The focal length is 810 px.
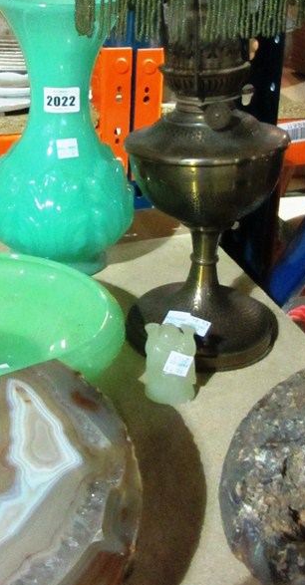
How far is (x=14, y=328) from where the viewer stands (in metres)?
0.63

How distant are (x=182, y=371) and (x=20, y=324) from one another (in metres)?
0.14

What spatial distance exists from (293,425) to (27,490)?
147mm

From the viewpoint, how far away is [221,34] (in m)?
0.51

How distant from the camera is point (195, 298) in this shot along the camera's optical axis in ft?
2.18

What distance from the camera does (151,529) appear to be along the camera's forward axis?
485 millimetres

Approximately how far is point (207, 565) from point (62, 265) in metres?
0.26

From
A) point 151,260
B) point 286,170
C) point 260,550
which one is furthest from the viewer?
point 286,170

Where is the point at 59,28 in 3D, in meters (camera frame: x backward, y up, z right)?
(-0.63, 0.21, -0.07)

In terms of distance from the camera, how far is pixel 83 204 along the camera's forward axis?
0.69 metres

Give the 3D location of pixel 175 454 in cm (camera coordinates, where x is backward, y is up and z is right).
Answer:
(-54, -10, 1)

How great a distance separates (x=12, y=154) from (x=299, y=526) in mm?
425

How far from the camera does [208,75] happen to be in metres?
0.56

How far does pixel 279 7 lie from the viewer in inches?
19.7

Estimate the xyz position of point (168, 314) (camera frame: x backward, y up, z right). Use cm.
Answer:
(-65, -2, 1)

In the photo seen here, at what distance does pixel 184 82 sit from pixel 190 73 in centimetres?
1

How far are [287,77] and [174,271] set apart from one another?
0.77 m

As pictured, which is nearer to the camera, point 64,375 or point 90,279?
point 64,375

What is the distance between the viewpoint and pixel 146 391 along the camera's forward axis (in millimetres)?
600

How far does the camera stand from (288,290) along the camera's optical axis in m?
0.76

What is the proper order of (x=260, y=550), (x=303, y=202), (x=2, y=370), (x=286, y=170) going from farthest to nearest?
(x=286, y=170) > (x=303, y=202) > (x=2, y=370) > (x=260, y=550)

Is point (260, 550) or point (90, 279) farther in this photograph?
point (90, 279)
